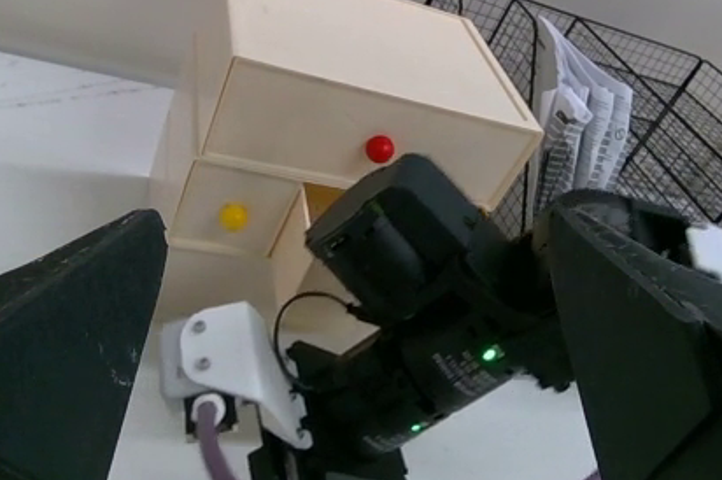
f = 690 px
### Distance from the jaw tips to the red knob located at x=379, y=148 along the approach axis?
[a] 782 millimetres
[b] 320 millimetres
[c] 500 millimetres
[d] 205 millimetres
[d] 205 millimetres

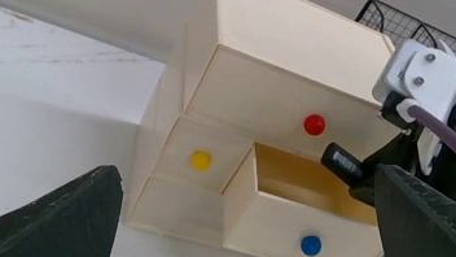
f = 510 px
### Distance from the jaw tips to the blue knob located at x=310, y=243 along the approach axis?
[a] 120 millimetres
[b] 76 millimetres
[a] 120 millimetres

